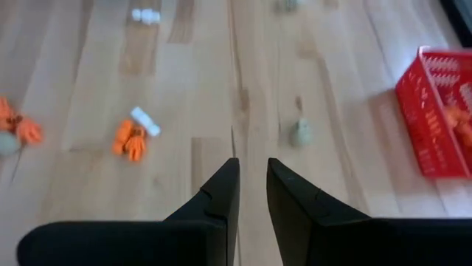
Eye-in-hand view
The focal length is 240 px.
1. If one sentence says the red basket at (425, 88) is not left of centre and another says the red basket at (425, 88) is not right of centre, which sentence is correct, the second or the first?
The first
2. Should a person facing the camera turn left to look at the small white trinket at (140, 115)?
No
